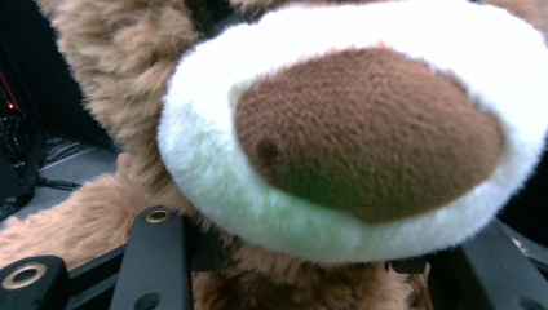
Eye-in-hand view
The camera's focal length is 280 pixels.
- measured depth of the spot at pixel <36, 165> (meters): 1.522
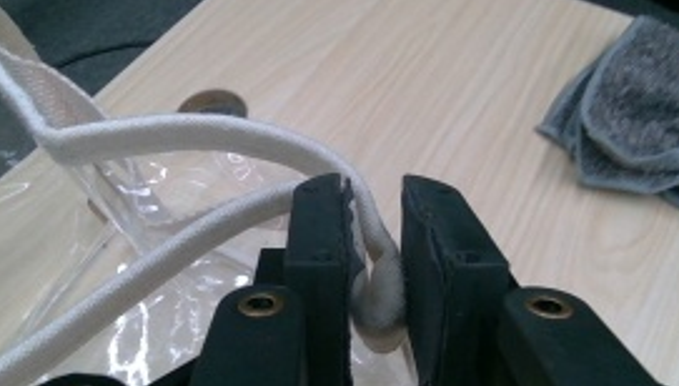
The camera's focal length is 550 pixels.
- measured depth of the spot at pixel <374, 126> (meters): 0.368
